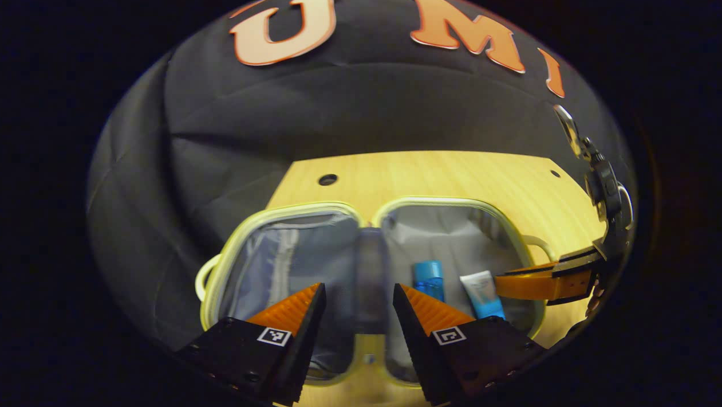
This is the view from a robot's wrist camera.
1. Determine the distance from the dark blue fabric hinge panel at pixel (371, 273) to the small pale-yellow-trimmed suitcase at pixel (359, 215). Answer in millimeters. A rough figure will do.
120 mm
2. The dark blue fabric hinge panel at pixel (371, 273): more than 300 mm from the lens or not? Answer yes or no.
No
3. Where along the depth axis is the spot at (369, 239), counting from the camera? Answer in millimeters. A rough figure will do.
248 mm
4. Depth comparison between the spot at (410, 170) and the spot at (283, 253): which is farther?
The spot at (410, 170)
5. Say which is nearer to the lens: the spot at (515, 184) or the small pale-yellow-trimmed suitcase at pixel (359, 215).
The small pale-yellow-trimmed suitcase at pixel (359, 215)
